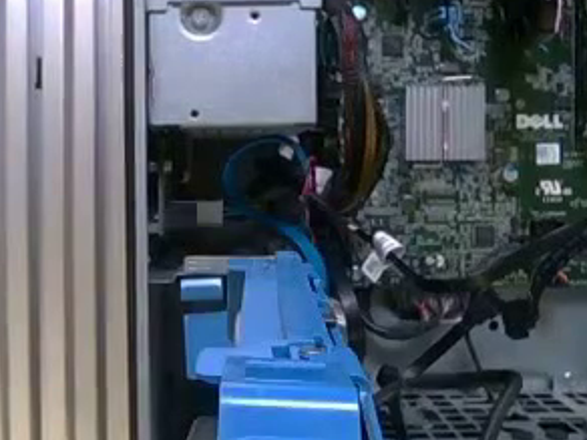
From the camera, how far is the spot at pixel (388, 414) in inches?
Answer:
15.1 in
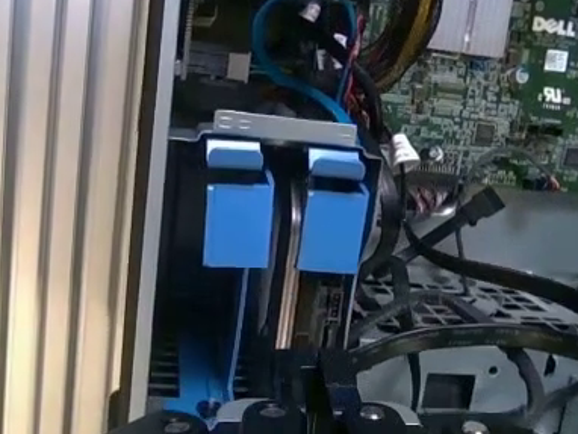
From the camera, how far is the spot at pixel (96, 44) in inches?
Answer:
12.1 in
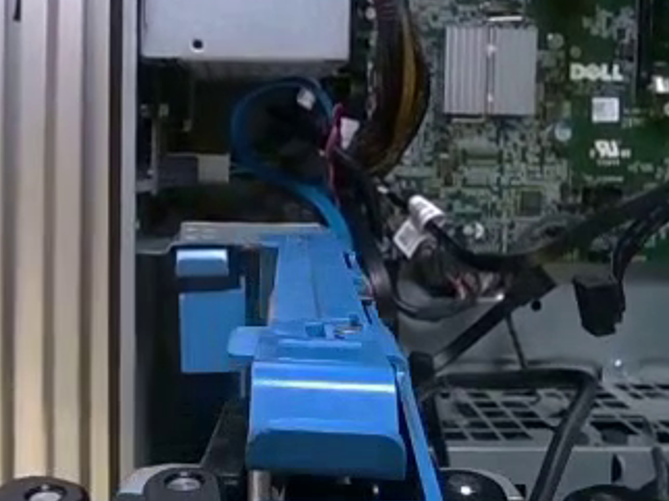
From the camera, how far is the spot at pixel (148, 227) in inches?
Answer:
10.7 in
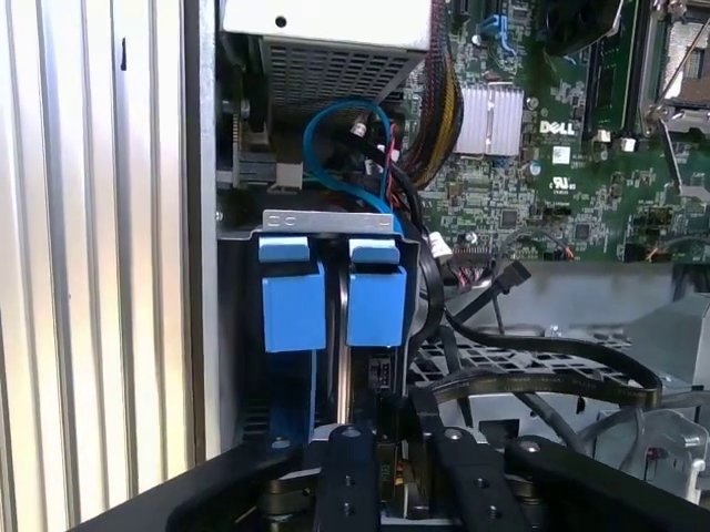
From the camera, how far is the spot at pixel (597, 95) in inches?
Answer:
11.4 in
